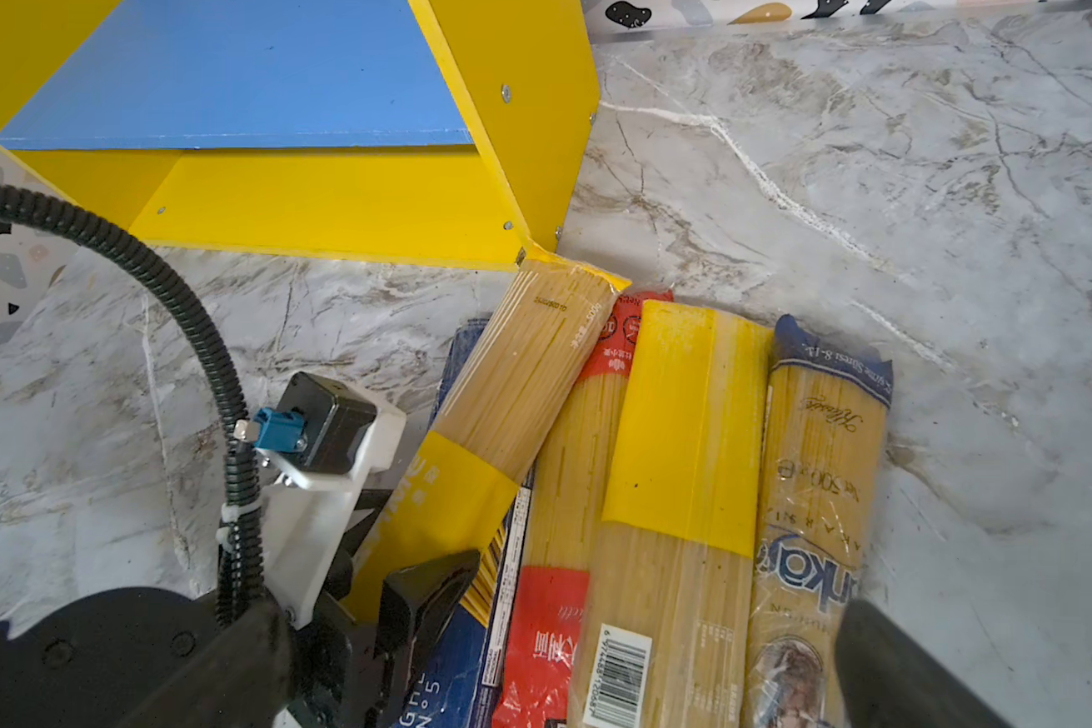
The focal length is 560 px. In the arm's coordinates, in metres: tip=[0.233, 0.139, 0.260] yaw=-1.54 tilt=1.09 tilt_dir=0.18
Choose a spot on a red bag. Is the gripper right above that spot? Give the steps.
Red bag: pixel (555, 630)
Going straight down, the gripper lands at: (680, 688)
Offset right in the image ≈ -0.063 m
Offset up in the image ≈ 0.026 m
Image right, in the arm's axes = (cos(yaw), sin(yaw)) = (cos(-1.54), sin(-1.54)) = (0.031, -1.000)
Image up, in the arm's axes = (-sin(yaw), cos(yaw)) = (1.000, 0.031)
Move = offset right × image right + offset up × image up = -0.063 × (0.031, -1.000) + 0.026 × (1.000, 0.031) = (0.024, 0.064) m
New position = tip + move = (0.233, 0.139) + (0.024, 0.064) = (0.257, 0.203) m
Distance to move = √(0.024² + 0.064²) = 0.068 m
Lined up (within 0.02 m)? 0.068 ≥ 0.02, so no
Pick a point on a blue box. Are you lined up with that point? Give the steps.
Blue box: pixel (435, 718)
Going straight down, the gripper lands at: (680, 688)
Offset right in the image ≈ -0.126 m
Offset up in the image ≈ -0.009 m
Image right, in the arm's axes = (cos(yaw), sin(yaw)) = (cos(-1.54), sin(-1.54)) = (0.031, -1.000)
Image up, in the arm's axes = (-sin(yaw), cos(yaw)) = (1.000, 0.031)
Move = offset right × image right + offset up × image up = -0.126 × (0.031, -1.000) + (-0.009) × (1.000, 0.031) = (-0.013, 0.126) m
New position = tip + move = (0.233, 0.139) + (-0.013, 0.126) = (0.220, 0.265) m
Distance to move = √((-0.013)² + 0.126²) = 0.127 m
Lined up (within 0.02 m)? 0.127 ≥ 0.02, so no
